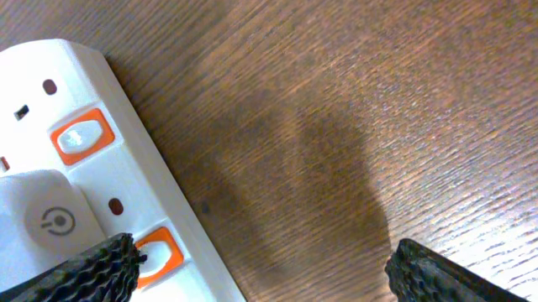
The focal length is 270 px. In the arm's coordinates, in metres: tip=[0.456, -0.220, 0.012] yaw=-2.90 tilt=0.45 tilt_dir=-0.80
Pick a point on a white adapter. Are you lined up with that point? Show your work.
White adapter: at (38, 214)
Going straight down, the gripper lands at: (278, 230)
Error right in the picture ≈ -0.062 m
Error up in the picture ≈ 0.015 m
Picture right, in the arm's axes = (cos(yaw), sin(yaw)) = (cos(-2.90), sin(-2.90)) = (-0.971, -0.239)
Picture up, in the arm's axes = (-sin(yaw), cos(yaw)) = (0.239, -0.971)
Move = error right * picture right + error up * picture up = -0.062 * (-0.971, -0.239) + 0.015 * (0.239, -0.971) = (0.064, 0.000) m
Goal = tip + move = (0.456, -0.220) + (0.064, 0.000) = (0.520, -0.220) m
Distance to move = sqrt(0.064^2 + 0.000^2) = 0.064 m
Lined up (within 0.02 m)? 0.064 >= 0.02, so no
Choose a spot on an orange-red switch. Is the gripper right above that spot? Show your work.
Orange-red switch: at (158, 251)
Going straight down, the gripper lands at: (278, 230)
Error right in the picture ≈ -0.041 m
Error up in the picture ≈ -0.004 m
Picture right, in the arm's axes = (cos(yaw), sin(yaw)) = (cos(-2.90), sin(-2.90)) = (-0.971, -0.239)
Picture up, in the arm's axes = (-sin(yaw), cos(yaw)) = (0.239, -0.971)
Move = error right * picture right + error up * picture up = -0.041 * (-0.971, -0.239) + (-0.004) * (0.239, -0.971) = (0.039, 0.014) m
Goal = tip + move = (0.456, -0.220) + (0.039, 0.014) = (0.495, -0.206) m
Distance to move = sqrt(0.039^2 + 0.014^2) = 0.041 m
Lined up (within 0.02 m)? 0.041 >= 0.02, so no
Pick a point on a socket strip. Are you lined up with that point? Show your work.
Socket strip: at (125, 176)
Going straight down, the gripper lands at: (278, 230)
Error right in the picture ≈ -0.056 m
Error up in the picture ≈ 0.023 m
Picture right, in the arm's axes = (cos(yaw), sin(yaw)) = (cos(-2.90), sin(-2.90)) = (-0.971, -0.239)
Picture up, in the arm's axes = (-sin(yaw), cos(yaw)) = (0.239, -0.971)
Move = error right * picture right + error up * picture up = -0.056 * (-0.971, -0.239) + 0.023 * (0.239, -0.971) = (0.060, -0.009) m
Goal = tip + move = (0.456, -0.220) + (0.060, -0.009) = (0.516, -0.229) m
Distance to move = sqrt(0.060^2 + (-0.009)^2) = 0.061 m
Lined up (within 0.02 m)? 0.061 >= 0.02, so no
